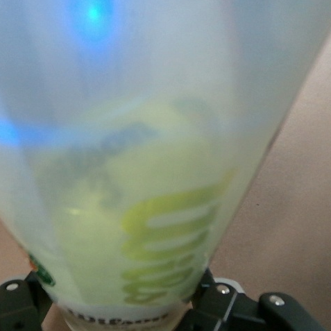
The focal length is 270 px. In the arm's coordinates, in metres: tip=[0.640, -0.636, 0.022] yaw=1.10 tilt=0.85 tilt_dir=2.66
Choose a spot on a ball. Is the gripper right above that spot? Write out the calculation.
Ball: at (147, 234)
Going straight down, the gripper lands at: (125, 269)
Gap right in the image ≈ 0.013 m
Gap up in the image ≈ -0.008 m (as if seen from straight overhead; perspective puts the point's pixel above the landing spot)
Image right, in the arm's axes = (cos(yaw), sin(yaw)) = (cos(1.10), sin(1.10)) = (0.454, 0.891)
Image up, in the arm's axes = (-sin(yaw), cos(yaw)) = (-0.891, 0.454)
Move = gap right × image right + gap up × image up = 0.013 × (0.454, 0.891) + (-0.008) × (-0.891, 0.454) = (0.013, 0.008) m
Target = tip + move = (0.640, -0.636) + (0.013, 0.008) = (0.653, -0.628) m
Length of the move = √(0.013² + 0.008²) = 0.015 m
Lined up (within 0.02 m)? 0.015 < 0.02, so yes
